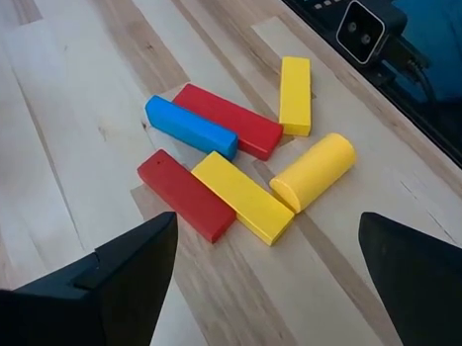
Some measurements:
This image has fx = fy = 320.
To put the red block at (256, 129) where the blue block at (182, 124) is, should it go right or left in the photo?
left
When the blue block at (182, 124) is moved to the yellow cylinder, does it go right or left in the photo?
right
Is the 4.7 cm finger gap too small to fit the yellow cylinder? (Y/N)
N
